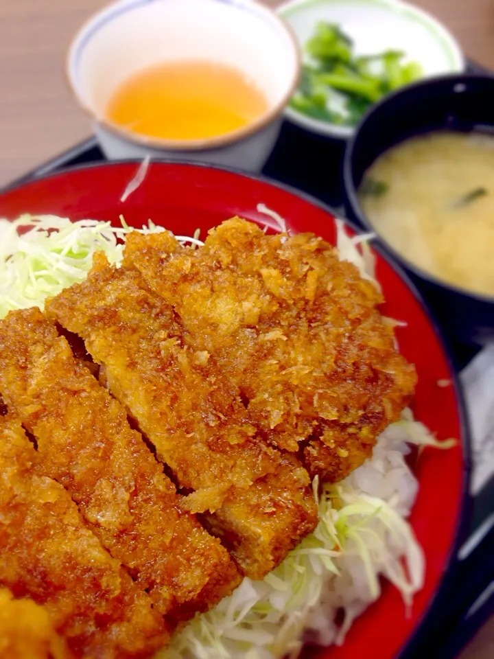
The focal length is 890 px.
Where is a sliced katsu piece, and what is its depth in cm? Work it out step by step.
Pixel: (189, 419)
Edge pixels: (85, 281), (291, 548)
Size in pixels = √((291 − 85)² + (548 − 281)²) = 337 px
Real size ≈ 9.9 cm
Distance = focal length × real size / size in pixels = 890 × 9.9 / 337 = 26.1 cm
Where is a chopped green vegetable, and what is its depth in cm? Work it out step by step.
Pixel: (346, 77)
Edge pixels: (300, 83), (420, 68)
Size in pixels = √((420 − 300)² + (83 − 68)²) = 121 px
Real size ≈ 5.6 cm
Distance = focal length × real size / size in pixels = 890 × 5.6 / 121 = 41.2 cm
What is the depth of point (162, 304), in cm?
27.5
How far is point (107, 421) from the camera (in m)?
0.259
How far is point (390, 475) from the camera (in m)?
0.287
